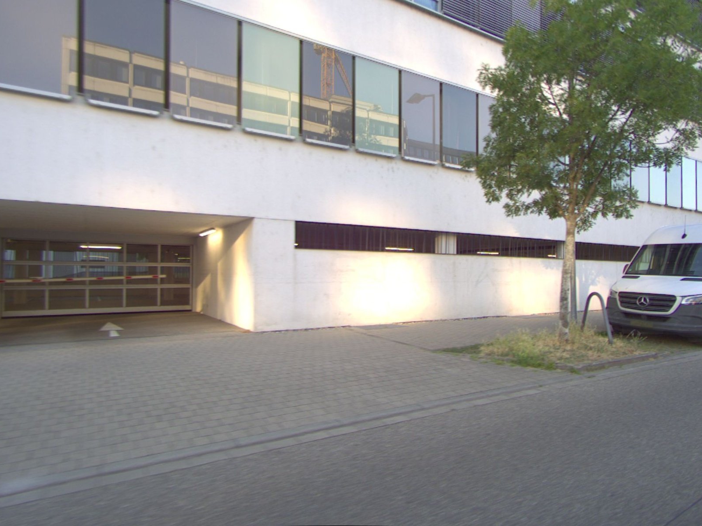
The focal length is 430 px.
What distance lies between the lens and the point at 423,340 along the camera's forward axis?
779cm

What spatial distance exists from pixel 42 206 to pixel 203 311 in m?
4.90

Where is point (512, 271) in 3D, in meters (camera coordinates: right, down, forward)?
(4.95, 0.25, 13.37)

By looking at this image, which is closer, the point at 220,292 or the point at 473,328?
the point at 473,328

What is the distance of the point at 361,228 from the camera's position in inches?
477

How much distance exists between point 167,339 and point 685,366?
8.33 metres

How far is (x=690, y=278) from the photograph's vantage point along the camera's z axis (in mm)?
8687

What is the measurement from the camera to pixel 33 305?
1149cm

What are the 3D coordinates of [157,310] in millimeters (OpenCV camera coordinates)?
(-5568, 1329, 12315)

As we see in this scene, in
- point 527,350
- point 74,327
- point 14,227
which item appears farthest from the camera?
point 14,227

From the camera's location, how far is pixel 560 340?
24.7ft

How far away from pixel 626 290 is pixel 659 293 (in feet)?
2.07

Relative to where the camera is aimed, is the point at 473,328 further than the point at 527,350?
Yes

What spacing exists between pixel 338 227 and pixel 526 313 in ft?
19.4

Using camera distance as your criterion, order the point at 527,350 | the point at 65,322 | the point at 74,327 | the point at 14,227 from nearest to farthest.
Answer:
the point at 527,350 → the point at 74,327 → the point at 65,322 → the point at 14,227

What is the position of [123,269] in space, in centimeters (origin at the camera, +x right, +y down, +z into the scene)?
(-672, 19, 1261)

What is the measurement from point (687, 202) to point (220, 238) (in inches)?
797

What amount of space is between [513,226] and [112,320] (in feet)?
37.1

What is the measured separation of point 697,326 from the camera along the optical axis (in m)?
8.42

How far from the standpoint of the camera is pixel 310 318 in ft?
31.6

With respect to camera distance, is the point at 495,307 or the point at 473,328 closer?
the point at 473,328

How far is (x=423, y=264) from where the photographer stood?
37.5 ft

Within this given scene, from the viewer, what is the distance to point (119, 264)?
41.1ft
